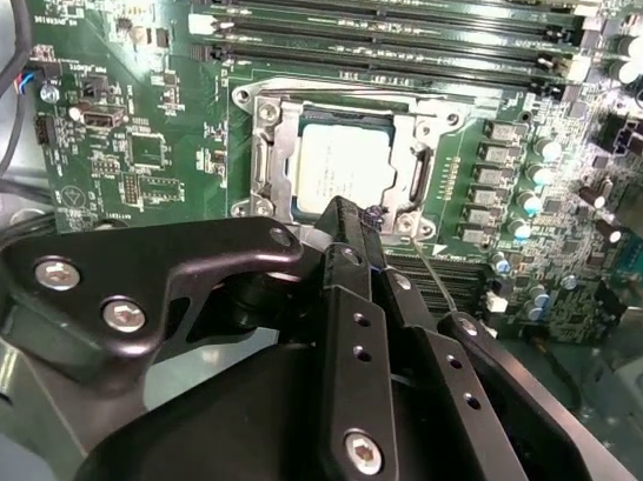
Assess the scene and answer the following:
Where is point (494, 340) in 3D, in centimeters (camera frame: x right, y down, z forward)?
(4.4, 2.6, 11.9)

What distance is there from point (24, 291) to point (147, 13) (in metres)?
0.167

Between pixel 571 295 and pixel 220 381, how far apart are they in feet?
0.772

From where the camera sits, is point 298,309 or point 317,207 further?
point 317,207

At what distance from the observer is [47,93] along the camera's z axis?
206mm

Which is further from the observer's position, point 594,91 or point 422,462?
point 594,91

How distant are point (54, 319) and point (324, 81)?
0.542 feet

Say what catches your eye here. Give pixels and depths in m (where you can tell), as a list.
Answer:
- cpu cover [271, 167]: 0.216 m
- thin wire lever [429, 267]

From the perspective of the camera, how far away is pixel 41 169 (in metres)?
0.242

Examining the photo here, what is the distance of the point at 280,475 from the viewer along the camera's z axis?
0.061m

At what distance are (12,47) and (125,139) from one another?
2.59 inches

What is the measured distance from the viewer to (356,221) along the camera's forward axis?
15.2 centimetres

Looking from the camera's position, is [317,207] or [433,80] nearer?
[433,80]

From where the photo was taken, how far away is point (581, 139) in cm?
21.4

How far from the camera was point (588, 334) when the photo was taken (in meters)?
0.265

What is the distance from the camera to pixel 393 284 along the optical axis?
12.5 centimetres

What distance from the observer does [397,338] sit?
107 mm

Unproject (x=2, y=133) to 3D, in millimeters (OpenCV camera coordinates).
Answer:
(-161, -54, 232)
